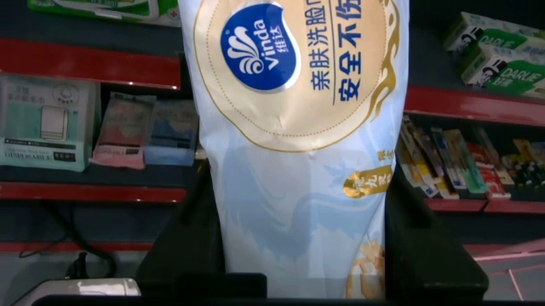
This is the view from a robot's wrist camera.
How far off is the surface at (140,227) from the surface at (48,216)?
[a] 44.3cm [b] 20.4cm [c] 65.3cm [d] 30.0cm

d

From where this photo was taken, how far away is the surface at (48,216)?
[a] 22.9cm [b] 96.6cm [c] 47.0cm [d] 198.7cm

b

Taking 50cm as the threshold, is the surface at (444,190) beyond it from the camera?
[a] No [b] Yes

b

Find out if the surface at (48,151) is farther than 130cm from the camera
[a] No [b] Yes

a

